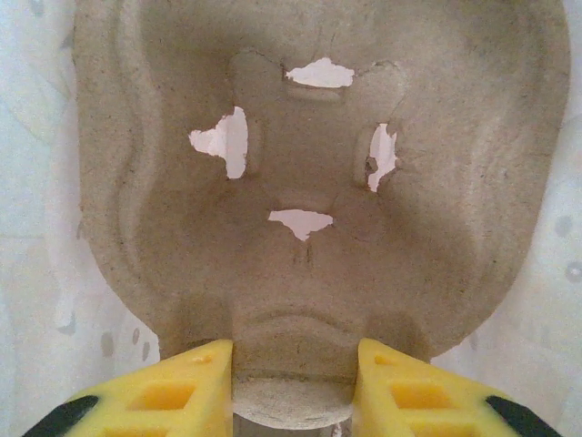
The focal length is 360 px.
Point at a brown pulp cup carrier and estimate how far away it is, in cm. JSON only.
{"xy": [309, 174], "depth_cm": 11.3}
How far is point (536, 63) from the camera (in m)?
0.074
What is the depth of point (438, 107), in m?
0.089
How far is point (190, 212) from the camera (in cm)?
9.9
